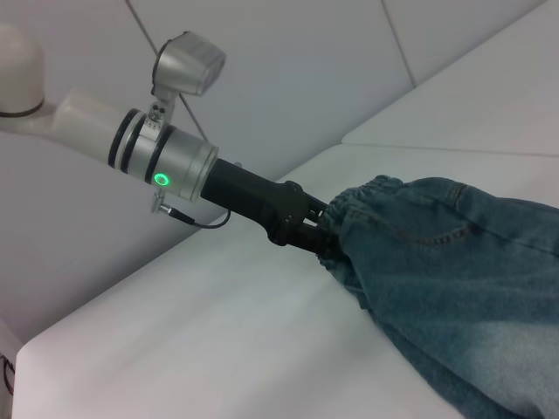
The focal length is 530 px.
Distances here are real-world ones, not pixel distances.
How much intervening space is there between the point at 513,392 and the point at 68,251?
0.65 meters

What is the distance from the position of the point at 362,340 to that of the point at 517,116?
1.283 feet

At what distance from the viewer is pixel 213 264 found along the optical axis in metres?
0.70

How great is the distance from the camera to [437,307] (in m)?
0.40

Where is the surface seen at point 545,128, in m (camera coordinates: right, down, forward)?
(0.287, -0.091, 0.589)

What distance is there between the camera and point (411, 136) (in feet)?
2.53

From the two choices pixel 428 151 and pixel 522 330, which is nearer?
pixel 522 330

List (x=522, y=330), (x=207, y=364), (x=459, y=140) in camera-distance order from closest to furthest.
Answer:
(x=522, y=330) < (x=207, y=364) < (x=459, y=140)

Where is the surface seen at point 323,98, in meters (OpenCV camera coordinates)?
(0.064, -0.190, 0.889)

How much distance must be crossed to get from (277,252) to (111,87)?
343 mm

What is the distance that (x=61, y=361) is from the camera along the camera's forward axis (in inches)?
25.70

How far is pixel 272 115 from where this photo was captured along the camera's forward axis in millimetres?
857

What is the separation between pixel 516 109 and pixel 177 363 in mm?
509

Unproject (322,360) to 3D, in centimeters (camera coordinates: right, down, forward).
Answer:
(2.9, 11.8, 41.7)

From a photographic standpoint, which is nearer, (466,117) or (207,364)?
(207,364)

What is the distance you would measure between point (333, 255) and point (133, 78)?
426 mm

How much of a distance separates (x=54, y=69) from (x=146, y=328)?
0.37 metres

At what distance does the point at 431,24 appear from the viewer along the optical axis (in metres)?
0.93

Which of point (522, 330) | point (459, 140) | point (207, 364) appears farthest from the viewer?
point (459, 140)

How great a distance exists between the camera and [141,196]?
0.80m

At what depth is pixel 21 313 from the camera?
30.61 inches

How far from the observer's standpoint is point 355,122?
933 mm

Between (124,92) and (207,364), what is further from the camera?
(124,92)
